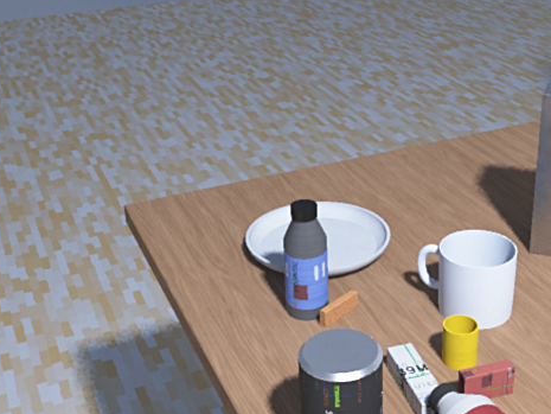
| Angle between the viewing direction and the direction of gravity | 63 deg |
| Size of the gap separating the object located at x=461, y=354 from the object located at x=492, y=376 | 3.6 centimeters |
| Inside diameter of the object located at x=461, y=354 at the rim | 3.4 centimeters |
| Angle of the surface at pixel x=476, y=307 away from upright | 1 deg |
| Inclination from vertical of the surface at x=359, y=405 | 0 deg |
